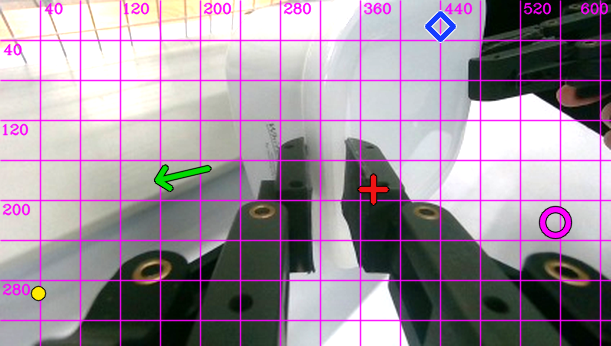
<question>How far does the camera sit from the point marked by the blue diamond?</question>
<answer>About 15 centimeters</answer>
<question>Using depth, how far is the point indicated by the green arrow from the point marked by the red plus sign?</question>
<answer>About 16 centimeters</answer>
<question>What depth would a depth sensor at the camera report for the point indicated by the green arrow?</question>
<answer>About 20 centimeters</answer>
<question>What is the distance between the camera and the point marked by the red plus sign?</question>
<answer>About 8 centimeters</answer>
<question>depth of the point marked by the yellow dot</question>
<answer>About 16 centimeters</answer>
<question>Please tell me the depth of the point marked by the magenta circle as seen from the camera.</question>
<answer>About 29 centimeters</answer>
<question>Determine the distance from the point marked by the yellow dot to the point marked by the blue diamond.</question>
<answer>About 24 centimeters</answer>
